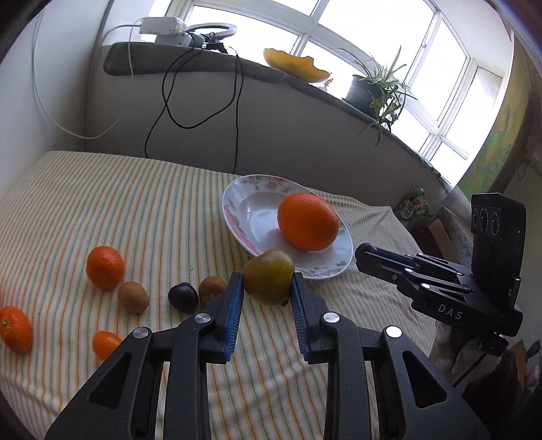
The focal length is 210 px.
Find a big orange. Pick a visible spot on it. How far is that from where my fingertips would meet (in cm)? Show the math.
Where the fingertips would meet: pixel (266, 278), depth ≈ 13.1 cm
Big orange: pixel (307, 222), depth ≈ 22.5 cm
Ahead = object depth − fingertip depth = 22.5 − 13.1 = 9.4 cm
Right of the fingertips ≈ 4.5 cm
Down from the fingertips ≈ -3.7 cm
Straight-line distance = √(ahead² + right² + down²) = √(9.4² + 4.5² + (-3.7)²) = 11.1 cm
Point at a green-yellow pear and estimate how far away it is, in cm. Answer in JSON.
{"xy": [269, 276], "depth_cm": 11.0}
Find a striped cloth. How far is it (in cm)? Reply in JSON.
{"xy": [135, 210], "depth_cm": 20.7}
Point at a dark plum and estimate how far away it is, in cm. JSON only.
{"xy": [183, 297], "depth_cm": 14.9}
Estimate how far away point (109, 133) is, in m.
0.36
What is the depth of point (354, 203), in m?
0.43
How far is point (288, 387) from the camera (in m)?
0.13
